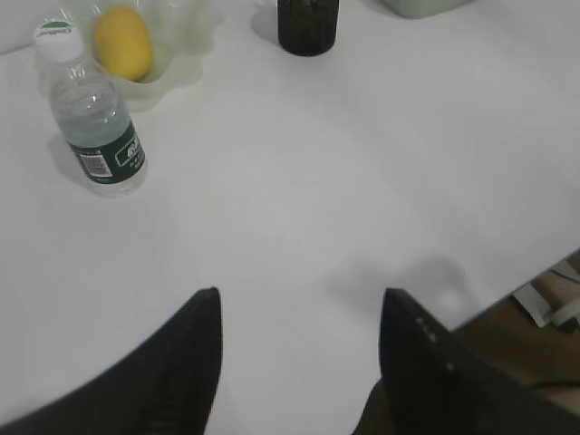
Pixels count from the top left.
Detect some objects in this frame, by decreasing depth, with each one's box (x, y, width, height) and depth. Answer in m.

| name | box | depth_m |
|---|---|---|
| pale green bowl | [46, 0, 176, 109] | 0.591 |
| black cylindrical container | [277, 0, 62, 56] | 0.554 |
| yellow lemon | [93, 6, 60, 75] | 0.509 |
| clear plastic water bottle | [34, 22, 113, 176] | 0.375 |

